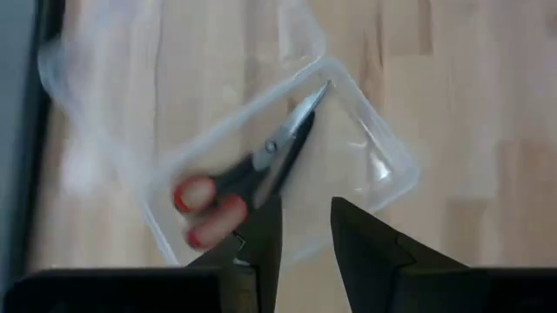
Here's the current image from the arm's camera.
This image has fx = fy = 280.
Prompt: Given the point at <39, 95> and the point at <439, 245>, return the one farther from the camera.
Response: the point at <39, 95>

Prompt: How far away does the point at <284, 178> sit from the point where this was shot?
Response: ~0.255m

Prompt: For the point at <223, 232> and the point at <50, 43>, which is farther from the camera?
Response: the point at <50, 43>

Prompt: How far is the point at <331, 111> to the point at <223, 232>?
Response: ~0.149m

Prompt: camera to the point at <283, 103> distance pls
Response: ~0.268m

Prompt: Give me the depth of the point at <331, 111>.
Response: ~0.258m

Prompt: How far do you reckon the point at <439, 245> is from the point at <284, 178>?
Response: ~0.140m

